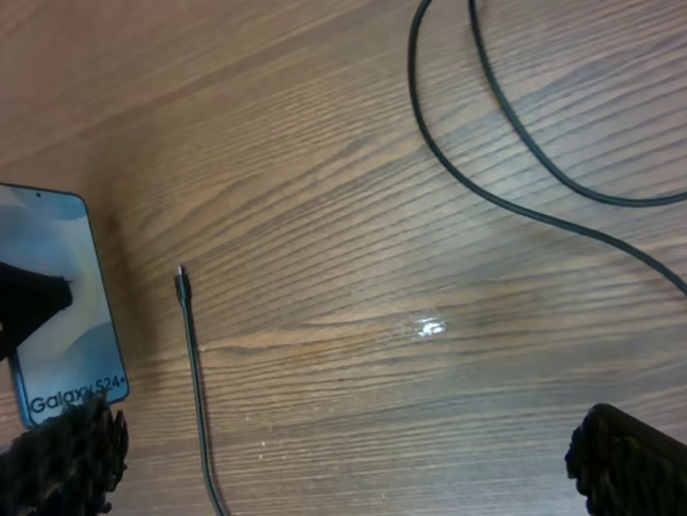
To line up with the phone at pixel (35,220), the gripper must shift left.
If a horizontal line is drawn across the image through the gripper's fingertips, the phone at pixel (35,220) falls above it.
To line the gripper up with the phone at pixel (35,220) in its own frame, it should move 22.3cm left and 3.7cm down.
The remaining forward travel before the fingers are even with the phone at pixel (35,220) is 22.2cm.
